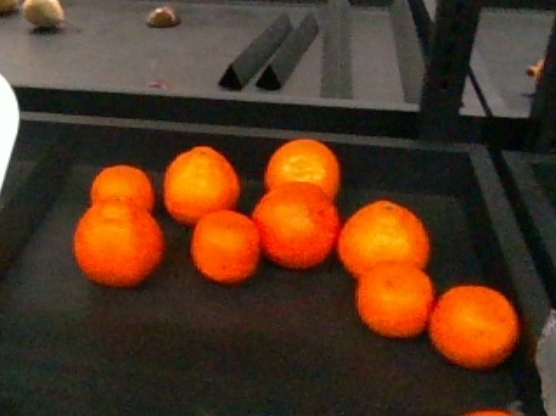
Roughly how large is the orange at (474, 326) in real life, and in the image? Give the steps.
True size: about 7.9 cm
Endpoints: (456, 364), (493, 290)
Apparent size = sqrt((493 - 456)^2 + (364 - 290)^2) = 83 px
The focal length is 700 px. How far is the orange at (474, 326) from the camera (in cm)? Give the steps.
Distance from the camera = focal length * true size / apparent size = 700 * 7.9 / 83 = 66.6 cm
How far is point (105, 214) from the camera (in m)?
0.670
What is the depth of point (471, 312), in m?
0.646
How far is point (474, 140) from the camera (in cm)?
91.1
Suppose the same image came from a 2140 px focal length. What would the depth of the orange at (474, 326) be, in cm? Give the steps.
Distance from the camera = focal length * true size / apparent size = 2140 * 7.9 / 83 = 203.7 cm
